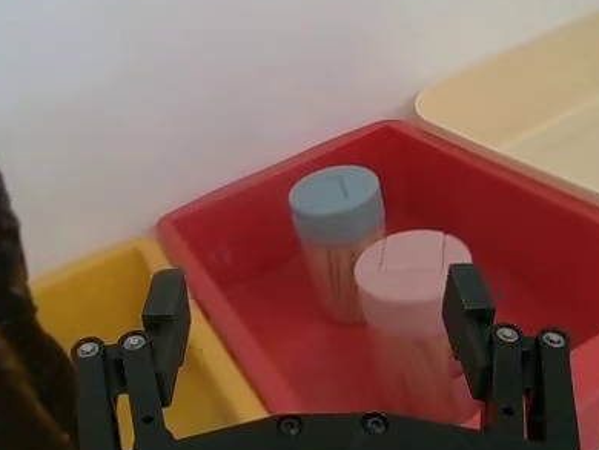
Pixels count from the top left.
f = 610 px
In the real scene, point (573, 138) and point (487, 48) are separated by 4.4 inches, point to point.
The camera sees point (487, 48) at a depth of 18.8 inches.
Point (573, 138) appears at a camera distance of 20.1 inches.
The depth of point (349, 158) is 16.7 inches.
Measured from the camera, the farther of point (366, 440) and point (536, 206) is point (536, 206).
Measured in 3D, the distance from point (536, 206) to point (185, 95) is 8.4 inches.
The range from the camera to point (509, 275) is 14.0 inches.
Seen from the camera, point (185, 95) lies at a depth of 14.6 inches.
